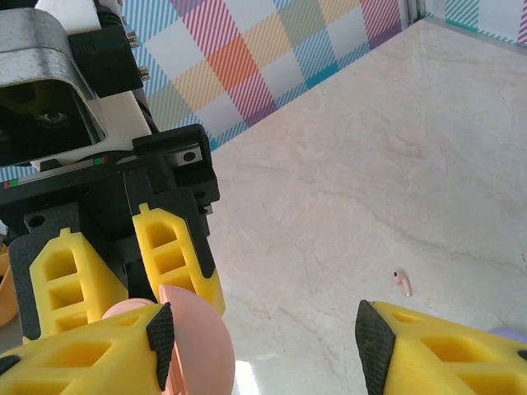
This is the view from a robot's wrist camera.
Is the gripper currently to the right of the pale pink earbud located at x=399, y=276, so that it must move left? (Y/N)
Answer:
N
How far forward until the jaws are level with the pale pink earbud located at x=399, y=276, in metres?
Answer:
About 0.247 m, forward only.
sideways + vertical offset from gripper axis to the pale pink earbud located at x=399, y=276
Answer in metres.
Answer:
Shift 0.170 m right and 0.189 m down.
